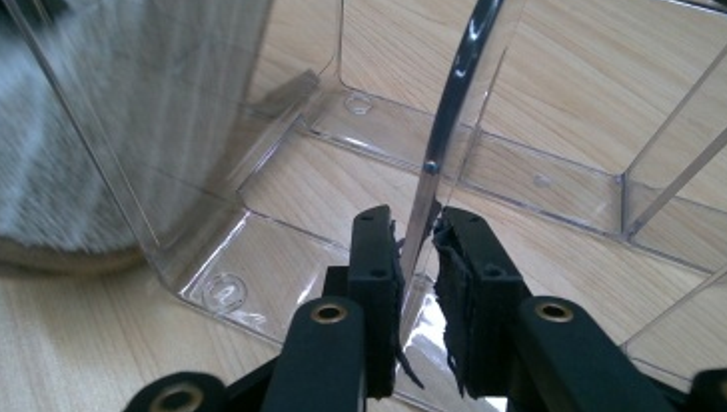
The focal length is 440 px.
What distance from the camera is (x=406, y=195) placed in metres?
0.198

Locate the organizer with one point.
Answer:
(458, 93)

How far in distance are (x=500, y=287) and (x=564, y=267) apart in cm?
12.4

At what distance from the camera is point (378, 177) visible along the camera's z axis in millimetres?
203

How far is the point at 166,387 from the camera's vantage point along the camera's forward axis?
0.193 ft

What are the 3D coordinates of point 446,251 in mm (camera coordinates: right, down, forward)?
(18, 10, 92)

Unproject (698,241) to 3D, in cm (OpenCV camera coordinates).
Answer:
(15.6, 1.6, 19.4)

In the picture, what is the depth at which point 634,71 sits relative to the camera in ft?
0.930

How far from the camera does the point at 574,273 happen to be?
17.7 centimetres

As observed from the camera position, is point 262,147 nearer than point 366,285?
No

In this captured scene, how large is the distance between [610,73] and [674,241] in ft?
0.445

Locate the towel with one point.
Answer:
[18, 133]

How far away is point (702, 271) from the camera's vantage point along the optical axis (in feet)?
0.602

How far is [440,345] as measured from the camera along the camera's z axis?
150mm

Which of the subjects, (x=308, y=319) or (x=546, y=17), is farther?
(x=546, y=17)

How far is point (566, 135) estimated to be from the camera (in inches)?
9.24

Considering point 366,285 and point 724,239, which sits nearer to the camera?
point 366,285

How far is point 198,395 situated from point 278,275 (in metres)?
0.111

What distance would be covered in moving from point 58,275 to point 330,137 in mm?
125
